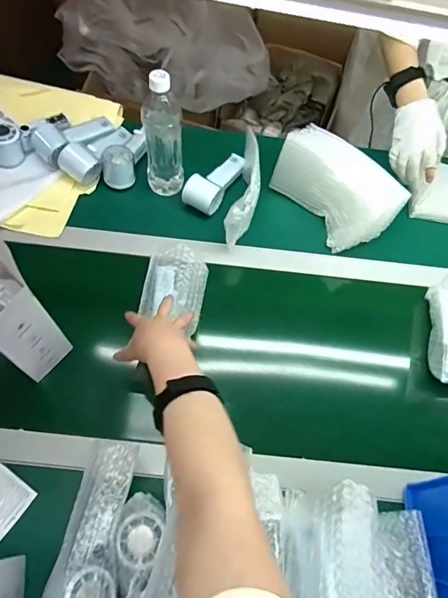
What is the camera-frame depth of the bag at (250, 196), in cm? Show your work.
Edges: (255, 136), (227, 246)
True span across the line of sight ≈ 19.9 cm
Span in pixels = sqrt((255 - 227)^2 + (246 - 136)^2) = 114 px
Focal length ≈ 420 px
Distance from the camera = focal length * true span / span in pixels = 420 * 19.9 / 114 = 73.3 cm
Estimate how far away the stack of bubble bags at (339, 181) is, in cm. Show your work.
Edges: (284, 139), (383, 231)
True span across the line of sight ≈ 23.6 cm
Span in pixels = sqrt((383 - 284)^2 + (231 - 139)^2) = 135 px
Distance from the camera = focal length * true span / span in pixels = 420 * 23.6 / 135 = 73.4 cm
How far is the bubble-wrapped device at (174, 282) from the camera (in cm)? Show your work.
Edges: (179, 244), (189, 337)
True span across the line of sight ≈ 14.7 cm
Span in pixels = sqrt((189 - 179)^2 + (337 - 244)^2) = 94 px
Distance from the camera = focal length * true span / span in pixels = 420 * 14.7 / 94 = 65.7 cm
